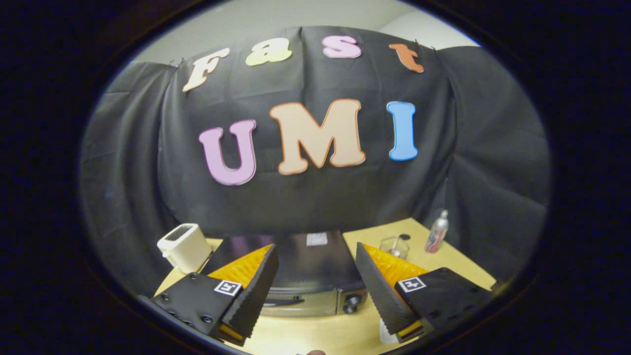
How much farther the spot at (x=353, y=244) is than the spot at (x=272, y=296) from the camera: 16.0 inches.
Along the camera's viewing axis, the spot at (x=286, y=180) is 25.4 inches out.
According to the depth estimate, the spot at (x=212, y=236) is 27.5 inches from the camera.
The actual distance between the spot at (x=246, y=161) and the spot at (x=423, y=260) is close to 31.6 inches.
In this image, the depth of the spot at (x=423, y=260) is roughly 16.4 inches.
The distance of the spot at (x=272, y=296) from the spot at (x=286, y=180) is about 19.9 inches.
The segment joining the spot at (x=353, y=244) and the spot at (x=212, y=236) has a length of 29.0 inches.
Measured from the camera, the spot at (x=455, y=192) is 26.5 inches away.
